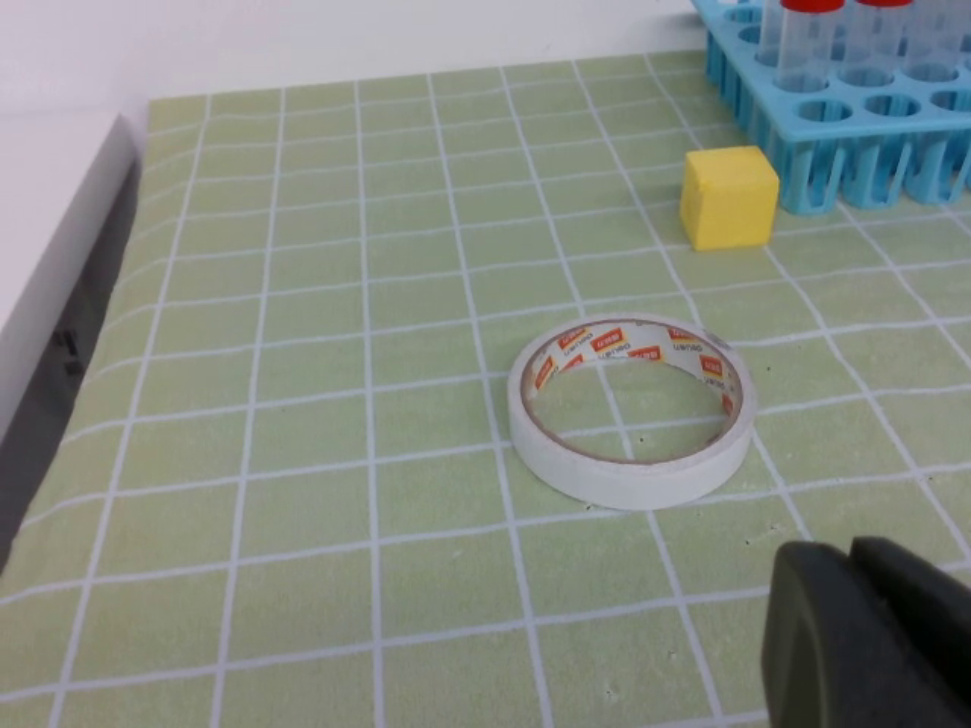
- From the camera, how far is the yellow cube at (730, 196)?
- approximately 45 centimetres
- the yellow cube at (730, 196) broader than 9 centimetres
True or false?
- false
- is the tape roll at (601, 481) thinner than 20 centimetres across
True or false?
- true
